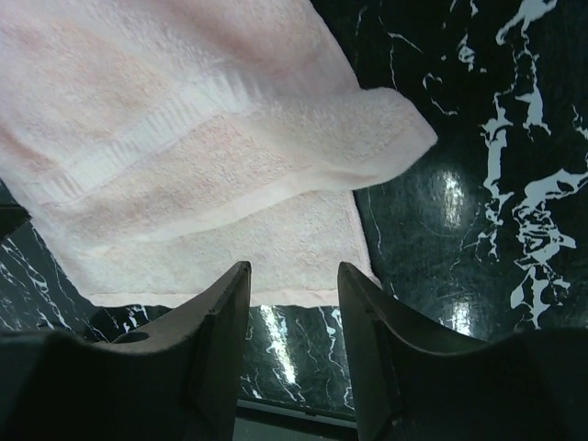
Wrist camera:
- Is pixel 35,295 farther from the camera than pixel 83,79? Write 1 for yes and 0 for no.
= 1
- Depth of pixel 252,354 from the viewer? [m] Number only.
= 0.320
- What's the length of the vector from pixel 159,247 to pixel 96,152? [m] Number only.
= 0.083
